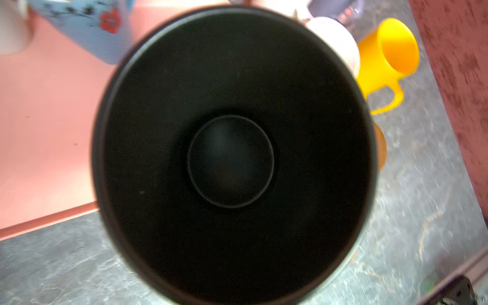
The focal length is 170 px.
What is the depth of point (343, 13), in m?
0.332
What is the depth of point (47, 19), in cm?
16.0
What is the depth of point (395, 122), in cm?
37.8
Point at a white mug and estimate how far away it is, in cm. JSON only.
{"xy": [328, 29], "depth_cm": 24.3}
